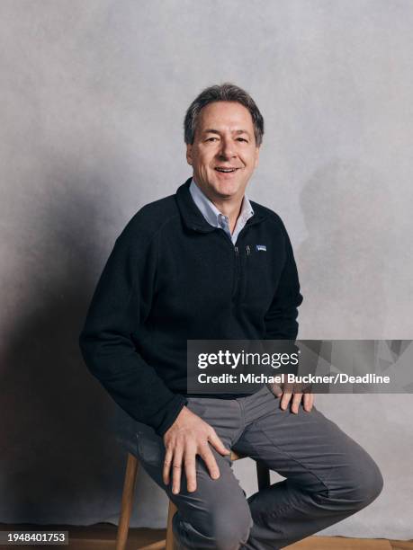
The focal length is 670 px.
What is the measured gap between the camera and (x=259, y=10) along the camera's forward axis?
6.63 feet

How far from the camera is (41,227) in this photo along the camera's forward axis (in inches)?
82.9

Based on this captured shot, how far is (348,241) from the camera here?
2.09m

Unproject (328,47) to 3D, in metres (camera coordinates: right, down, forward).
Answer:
(0.37, -0.69, 2.03)

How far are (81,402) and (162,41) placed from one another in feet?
3.83

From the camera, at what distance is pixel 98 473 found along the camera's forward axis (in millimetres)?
2191

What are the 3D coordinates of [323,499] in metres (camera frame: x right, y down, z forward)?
(0.28, 0.53, 1.59)

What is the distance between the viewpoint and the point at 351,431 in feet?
7.11

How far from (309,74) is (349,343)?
852 millimetres

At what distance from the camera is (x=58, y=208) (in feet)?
6.88

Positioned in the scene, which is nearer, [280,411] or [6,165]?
[280,411]

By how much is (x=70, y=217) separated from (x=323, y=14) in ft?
3.27

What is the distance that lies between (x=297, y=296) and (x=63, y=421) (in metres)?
0.89

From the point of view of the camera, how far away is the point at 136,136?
6.76 ft

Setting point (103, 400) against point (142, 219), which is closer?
point (142, 219)

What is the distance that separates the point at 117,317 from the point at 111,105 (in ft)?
2.77

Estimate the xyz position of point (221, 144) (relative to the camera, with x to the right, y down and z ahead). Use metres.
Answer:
(0.04, -0.32, 1.63)

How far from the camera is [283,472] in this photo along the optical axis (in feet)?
5.35

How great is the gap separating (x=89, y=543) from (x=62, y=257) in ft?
2.95

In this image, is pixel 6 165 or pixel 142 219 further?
pixel 6 165

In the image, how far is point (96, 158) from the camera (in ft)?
6.79
